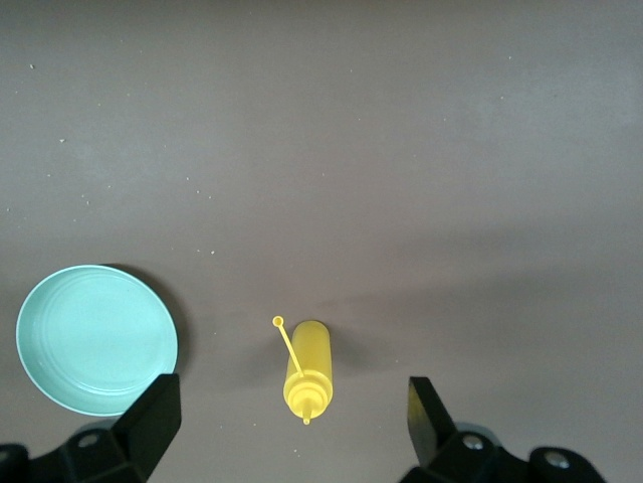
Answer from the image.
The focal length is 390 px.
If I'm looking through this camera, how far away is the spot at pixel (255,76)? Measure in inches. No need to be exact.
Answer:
18 inches, roughly.
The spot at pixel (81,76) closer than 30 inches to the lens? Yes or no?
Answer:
yes
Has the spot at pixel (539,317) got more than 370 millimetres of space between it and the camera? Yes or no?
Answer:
yes
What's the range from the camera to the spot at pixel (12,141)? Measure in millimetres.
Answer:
I'd estimate 467 millimetres.
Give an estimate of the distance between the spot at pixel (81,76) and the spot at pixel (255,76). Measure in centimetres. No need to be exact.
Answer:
Roughly 21 centimetres in a straight line.
